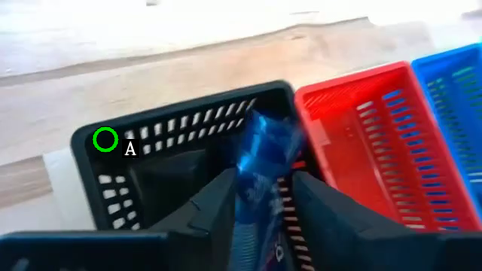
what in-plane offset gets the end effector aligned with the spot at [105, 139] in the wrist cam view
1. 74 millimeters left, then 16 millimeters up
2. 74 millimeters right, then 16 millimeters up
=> 1. 74 millimeters left, then 16 millimeters up
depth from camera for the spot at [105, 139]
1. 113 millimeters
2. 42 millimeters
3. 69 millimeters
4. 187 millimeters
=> 1. 113 millimeters
